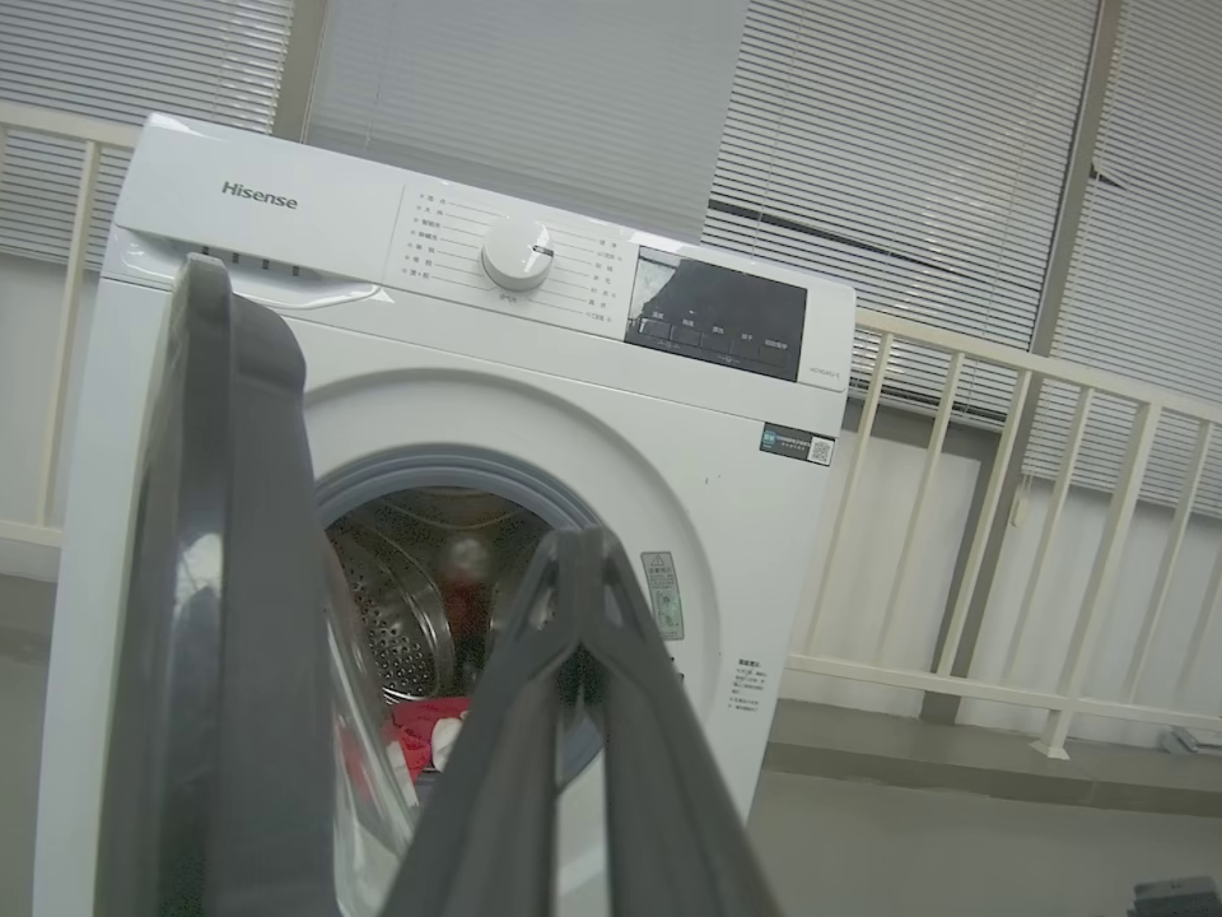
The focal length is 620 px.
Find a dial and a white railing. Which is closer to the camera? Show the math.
Dial: at (518, 246), depth ≈ 46.8 cm
White railing: at (875, 666), depth ≈ 164.4 cm
Comparison: 46.8 < 164.4
Closer to the camera: dial
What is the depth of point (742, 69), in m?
1.358
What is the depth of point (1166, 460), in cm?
157.9
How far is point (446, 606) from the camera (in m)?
0.902
